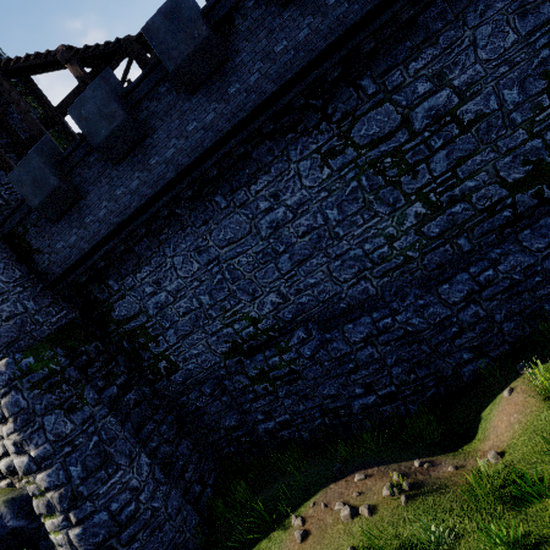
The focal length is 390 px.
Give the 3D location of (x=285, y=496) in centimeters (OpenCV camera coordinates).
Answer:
(25, 588, 1015)

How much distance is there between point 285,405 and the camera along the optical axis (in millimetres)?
13093

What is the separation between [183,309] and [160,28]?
26.6 ft

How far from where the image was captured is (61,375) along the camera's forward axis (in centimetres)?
1111

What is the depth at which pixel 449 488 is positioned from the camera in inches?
312

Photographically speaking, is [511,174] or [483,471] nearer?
[483,471]

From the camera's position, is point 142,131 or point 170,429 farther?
point 170,429

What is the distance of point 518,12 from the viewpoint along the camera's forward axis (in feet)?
31.1

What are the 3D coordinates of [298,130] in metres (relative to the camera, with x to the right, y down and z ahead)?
(0.61, -3.93, 10.89)

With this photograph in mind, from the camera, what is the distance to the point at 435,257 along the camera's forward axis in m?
11.5

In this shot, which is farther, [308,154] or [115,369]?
[115,369]

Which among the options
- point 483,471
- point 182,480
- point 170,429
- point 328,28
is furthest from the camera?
point 170,429

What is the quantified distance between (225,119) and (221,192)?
2.09m

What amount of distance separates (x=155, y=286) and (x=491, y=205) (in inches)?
407

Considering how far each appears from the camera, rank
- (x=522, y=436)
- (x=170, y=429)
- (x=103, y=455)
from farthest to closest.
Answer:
(x=170, y=429) > (x=103, y=455) > (x=522, y=436)

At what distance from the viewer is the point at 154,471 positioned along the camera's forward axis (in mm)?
11461

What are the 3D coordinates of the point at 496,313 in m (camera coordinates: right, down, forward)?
(5.95, 1.07, 10.99)

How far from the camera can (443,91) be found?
10.2m

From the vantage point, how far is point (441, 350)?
11504mm

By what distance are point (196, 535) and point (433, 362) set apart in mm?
8663

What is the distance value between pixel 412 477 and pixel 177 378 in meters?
8.79

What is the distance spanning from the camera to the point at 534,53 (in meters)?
9.69

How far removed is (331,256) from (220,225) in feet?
11.6
